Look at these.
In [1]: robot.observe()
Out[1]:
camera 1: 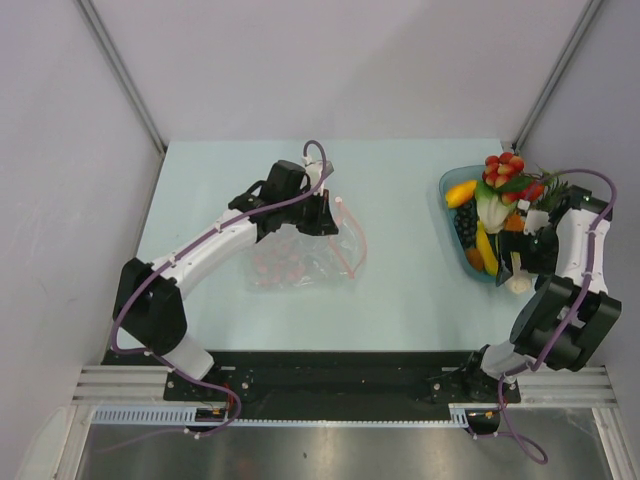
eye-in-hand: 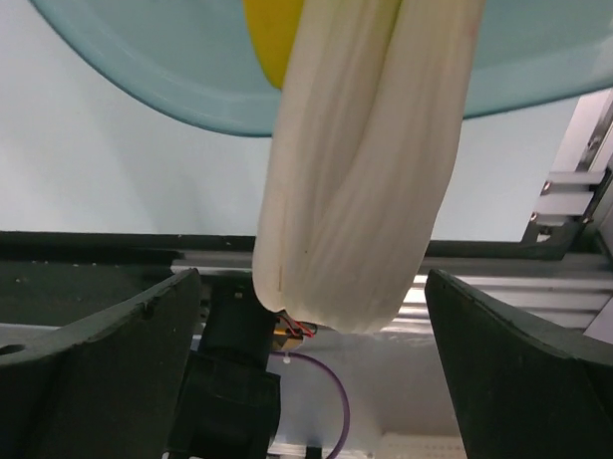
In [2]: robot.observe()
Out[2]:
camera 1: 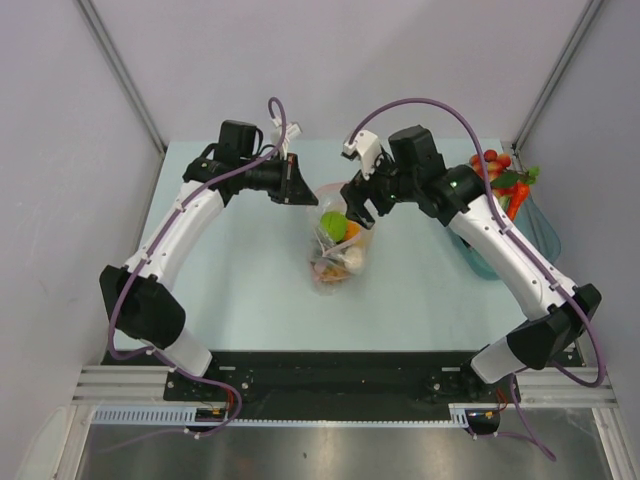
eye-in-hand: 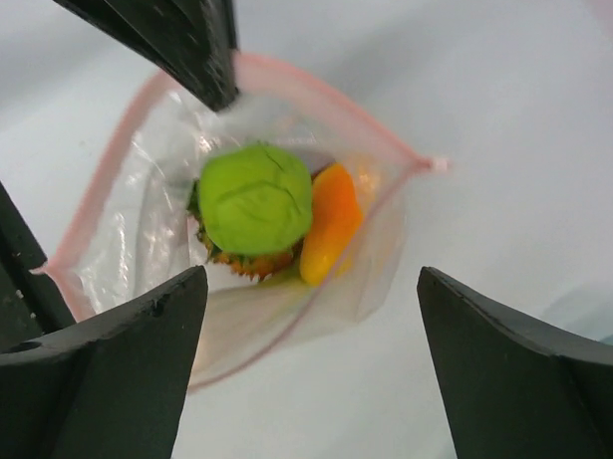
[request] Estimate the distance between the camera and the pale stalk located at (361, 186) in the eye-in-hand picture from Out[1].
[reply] around 10.9 centimeters
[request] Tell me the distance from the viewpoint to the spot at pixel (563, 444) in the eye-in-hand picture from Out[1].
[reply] around 6.9 centimeters
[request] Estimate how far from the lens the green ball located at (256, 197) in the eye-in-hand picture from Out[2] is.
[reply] around 20.7 centimeters
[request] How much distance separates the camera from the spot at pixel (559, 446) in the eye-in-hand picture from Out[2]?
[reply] around 6.7 centimeters
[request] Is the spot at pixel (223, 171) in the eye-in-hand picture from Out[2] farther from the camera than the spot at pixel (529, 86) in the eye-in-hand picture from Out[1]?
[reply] yep
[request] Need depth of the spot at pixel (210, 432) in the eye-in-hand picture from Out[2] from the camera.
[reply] around 41.8 centimeters
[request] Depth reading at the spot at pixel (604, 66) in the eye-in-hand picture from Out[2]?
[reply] around 46.3 centimeters
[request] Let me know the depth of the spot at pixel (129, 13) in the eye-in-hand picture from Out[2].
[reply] around 14.2 centimeters
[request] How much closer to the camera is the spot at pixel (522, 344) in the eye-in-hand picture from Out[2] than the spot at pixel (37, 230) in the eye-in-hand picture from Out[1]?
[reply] 28.0 centimeters
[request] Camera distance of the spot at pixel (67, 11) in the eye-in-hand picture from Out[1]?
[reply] around 13.2 centimeters
